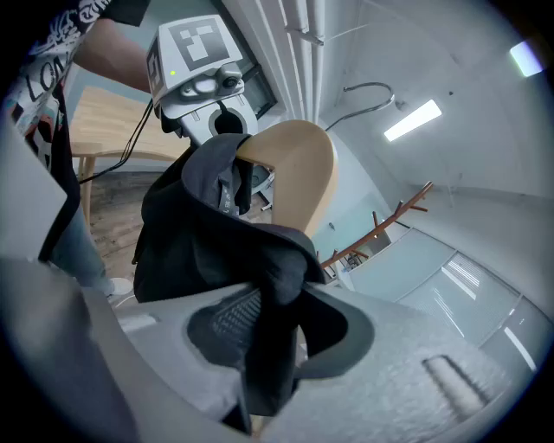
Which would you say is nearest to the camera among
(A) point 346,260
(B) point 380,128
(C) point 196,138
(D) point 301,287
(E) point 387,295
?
(D) point 301,287

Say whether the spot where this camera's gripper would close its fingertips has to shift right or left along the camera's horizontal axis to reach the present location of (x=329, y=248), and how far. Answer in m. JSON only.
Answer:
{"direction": "right", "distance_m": 1.382}

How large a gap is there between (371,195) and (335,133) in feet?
5.923

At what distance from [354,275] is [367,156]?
280.2cm

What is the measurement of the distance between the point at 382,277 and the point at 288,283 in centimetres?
259.8

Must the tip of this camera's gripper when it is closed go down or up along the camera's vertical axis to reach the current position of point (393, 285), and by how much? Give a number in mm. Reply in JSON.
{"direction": "down", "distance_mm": 961}

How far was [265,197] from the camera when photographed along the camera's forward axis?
3448 millimetres

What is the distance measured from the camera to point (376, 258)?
223.4 cm

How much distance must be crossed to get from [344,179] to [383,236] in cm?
205.8

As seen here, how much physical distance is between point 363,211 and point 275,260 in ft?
12.025

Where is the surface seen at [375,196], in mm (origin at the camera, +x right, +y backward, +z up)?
(2444, -2883, 557)

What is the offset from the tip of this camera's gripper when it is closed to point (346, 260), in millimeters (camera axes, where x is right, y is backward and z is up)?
(2011, -3446, -1209)

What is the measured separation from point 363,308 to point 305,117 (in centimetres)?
282.2

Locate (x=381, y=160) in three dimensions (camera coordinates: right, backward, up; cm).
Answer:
(255.0, -263.0, 145.8)

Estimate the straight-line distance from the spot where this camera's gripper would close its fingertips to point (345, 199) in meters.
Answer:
3.430

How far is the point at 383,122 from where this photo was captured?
231.4 centimetres

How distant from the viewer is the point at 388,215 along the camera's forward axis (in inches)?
114.63

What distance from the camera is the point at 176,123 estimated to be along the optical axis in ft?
0.366

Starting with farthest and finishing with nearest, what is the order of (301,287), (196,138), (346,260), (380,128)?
(346,260) > (380,128) > (196,138) > (301,287)

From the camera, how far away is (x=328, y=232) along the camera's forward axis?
3.322 metres

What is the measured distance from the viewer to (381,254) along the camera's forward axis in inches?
86.19

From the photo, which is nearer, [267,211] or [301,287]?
[301,287]

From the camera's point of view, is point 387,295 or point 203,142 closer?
point 203,142

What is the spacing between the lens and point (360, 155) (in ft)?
8.964

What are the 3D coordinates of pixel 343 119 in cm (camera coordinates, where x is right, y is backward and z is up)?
(158.3, -260.4, 245.8)

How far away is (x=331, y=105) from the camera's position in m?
2.536

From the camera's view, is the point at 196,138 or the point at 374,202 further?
the point at 374,202
